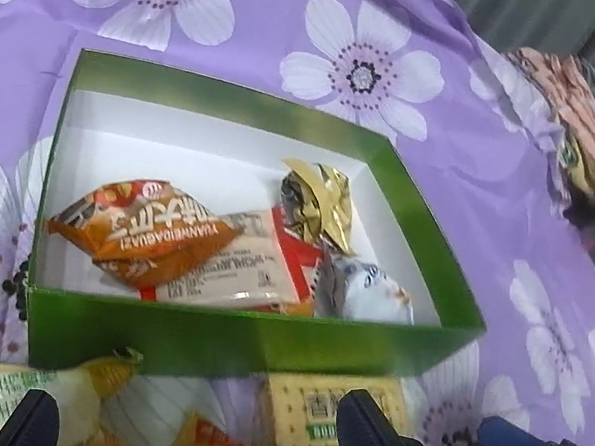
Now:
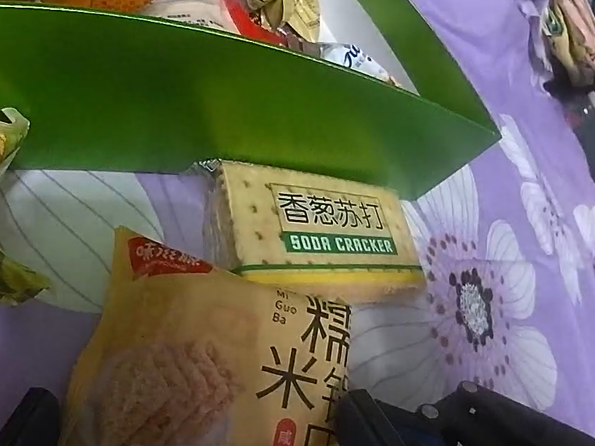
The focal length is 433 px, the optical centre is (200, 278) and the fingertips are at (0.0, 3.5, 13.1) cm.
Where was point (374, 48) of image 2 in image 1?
[393, 247]
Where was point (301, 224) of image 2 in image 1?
[322, 417]
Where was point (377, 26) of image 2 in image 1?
[398, 222]
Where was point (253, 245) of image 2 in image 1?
[287, 436]
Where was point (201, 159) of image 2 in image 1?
[254, 371]
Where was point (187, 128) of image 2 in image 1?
[245, 352]
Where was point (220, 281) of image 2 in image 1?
out of view
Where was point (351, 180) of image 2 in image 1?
[363, 375]
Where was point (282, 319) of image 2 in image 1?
out of view
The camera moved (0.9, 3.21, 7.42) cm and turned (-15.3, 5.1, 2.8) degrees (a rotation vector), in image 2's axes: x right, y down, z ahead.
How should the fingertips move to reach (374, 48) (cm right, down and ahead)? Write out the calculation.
In image 1: (393, 247)
Lens distortion: too large to triangulate
Depth ≈ 24.5 cm
Right of the camera ≈ 11.7 cm
Down from the camera ≈ -15.5 cm
From the fingertips = (right, down, depth) - fingertips = (11.7, -15.5, 24.5) - (0.0, 3.5, 13.1) = (11.7, -19.0, 11.4) cm
Is that point where the fingertips would close? no
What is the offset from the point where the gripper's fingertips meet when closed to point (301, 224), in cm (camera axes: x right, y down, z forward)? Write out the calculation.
In image 1: (322, 417)
Lens distortion: too large to triangulate
Depth ≈ 16.2 cm
Right of the camera = (x - centre x) · depth / focal length = (301 - 200) · 16.2 / 433 = 3.8 cm
Down from the camera = (y - centre y) · depth / focal length = (224 - 278) · 16.2 / 433 = -2.0 cm
From the fingertips = (right, down, depth) - fingertips = (3.8, -2.0, 16.2) - (0.0, 3.5, 13.1) = (3.8, -5.5, 3.1) cm
Is that point where the fingertips would close? no
